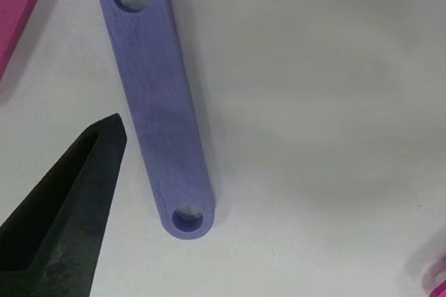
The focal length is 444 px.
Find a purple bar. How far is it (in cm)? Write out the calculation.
Location: (156, 103)
Opposite edges: (128, 106), (190, 92)
Apparent size = √((190 − 128)² + (106 − 92)²) = 64 px
Physical size ≈ 1.9 cm
Depth = focal length × physical size / apparent size = 444 × 1.9 / 64 = 13.2 cm
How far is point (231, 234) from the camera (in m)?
0.157
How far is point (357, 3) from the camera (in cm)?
13.2
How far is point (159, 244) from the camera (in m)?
0.157
